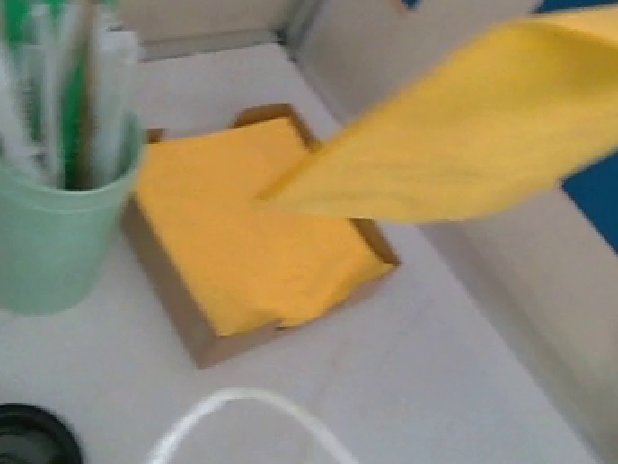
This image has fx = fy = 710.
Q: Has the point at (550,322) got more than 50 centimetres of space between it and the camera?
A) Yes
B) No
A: A)
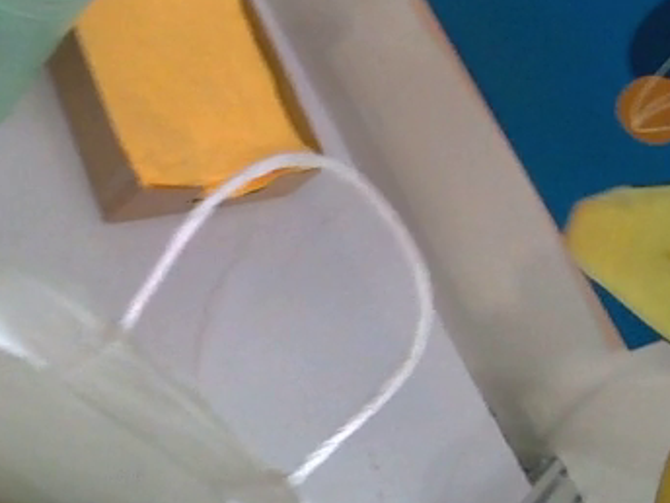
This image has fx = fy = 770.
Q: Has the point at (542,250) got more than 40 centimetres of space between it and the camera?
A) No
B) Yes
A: B)
